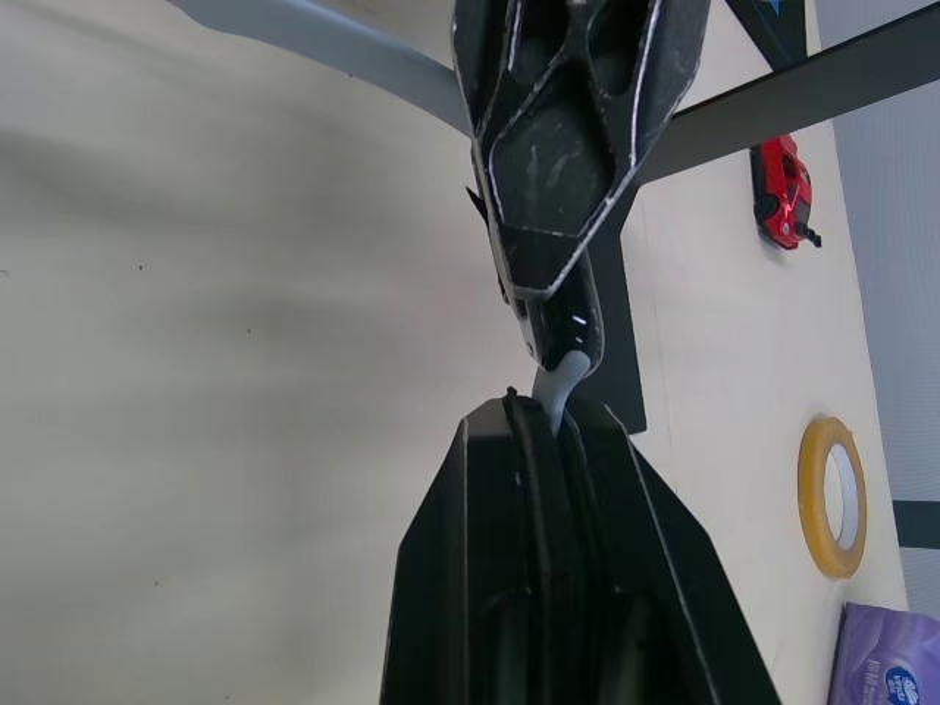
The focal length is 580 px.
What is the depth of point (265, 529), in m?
0.140
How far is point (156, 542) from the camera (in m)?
0.123
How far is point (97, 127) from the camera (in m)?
0.126
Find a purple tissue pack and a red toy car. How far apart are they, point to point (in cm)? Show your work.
Purple tissue pack: at (889, 649), depth ≈ 37.7 cm
Red toy car: at (782, 176), depth ≈ 40.3 cm
Difference in the image plane ≈ 32.6 cm
Depth difference = 40.3 - 37.7 = 2.6 cm
Total distance = sqrt(difference in the image plane^2 + depth difference^2) = sqrt(32.6^2 + 2.6^2) = 32.7 cm
